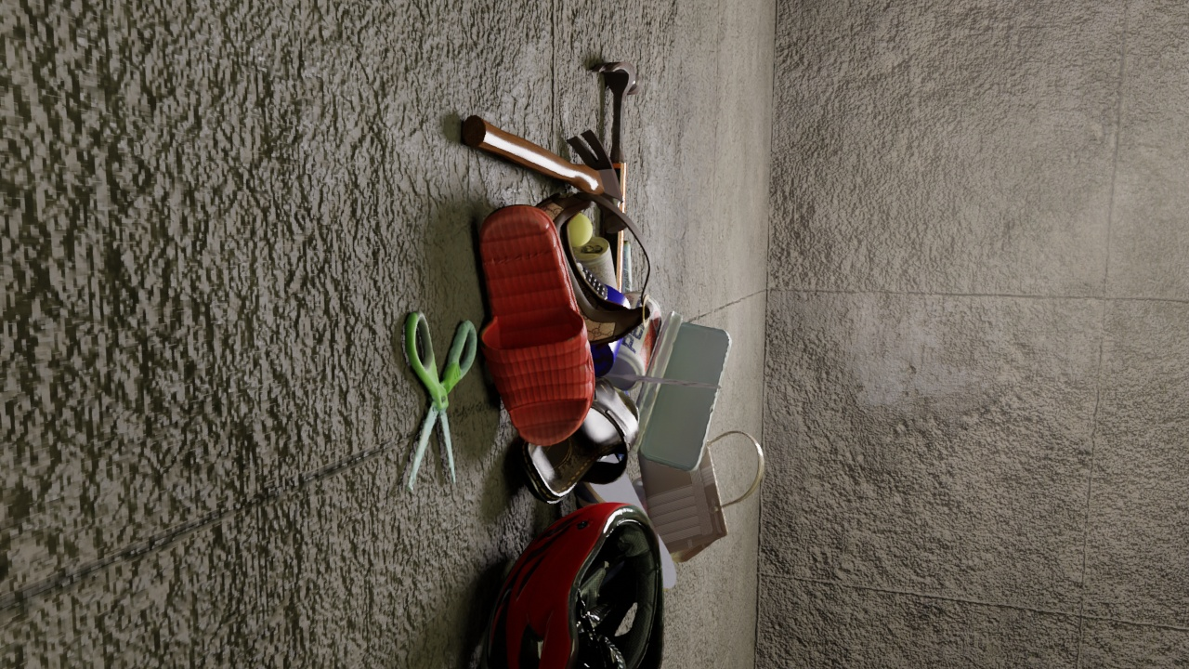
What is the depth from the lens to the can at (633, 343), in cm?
115.2
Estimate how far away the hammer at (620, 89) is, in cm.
113.9
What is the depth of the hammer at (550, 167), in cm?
90.3
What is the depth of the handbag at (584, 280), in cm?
86.1
